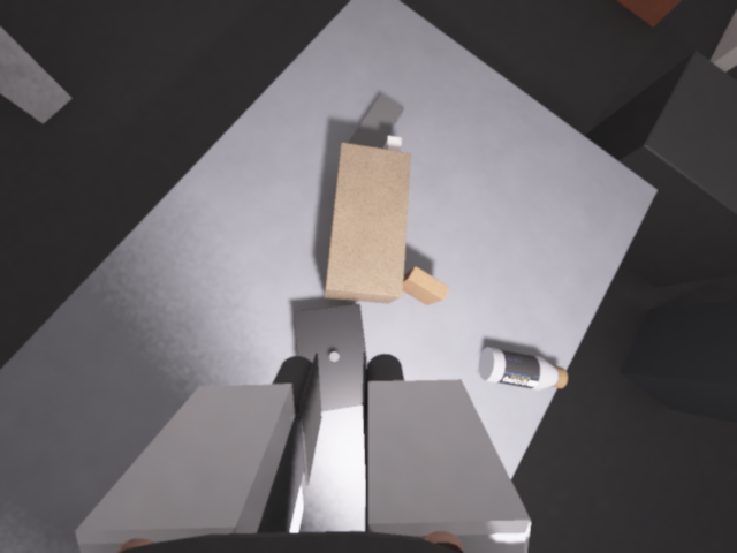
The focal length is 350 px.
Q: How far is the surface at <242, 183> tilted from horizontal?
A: about 0 degrees
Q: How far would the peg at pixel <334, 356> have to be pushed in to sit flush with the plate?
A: about 0.011 m
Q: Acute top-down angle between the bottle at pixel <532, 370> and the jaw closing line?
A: about 12 degrees
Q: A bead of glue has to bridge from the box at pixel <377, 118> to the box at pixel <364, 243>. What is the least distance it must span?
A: about 0.022 m
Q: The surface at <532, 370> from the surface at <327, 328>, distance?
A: about 0.283 m
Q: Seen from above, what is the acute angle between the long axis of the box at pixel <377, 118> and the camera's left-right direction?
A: about 60 degrees
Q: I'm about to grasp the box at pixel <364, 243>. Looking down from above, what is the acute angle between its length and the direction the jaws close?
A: about 84 degrees
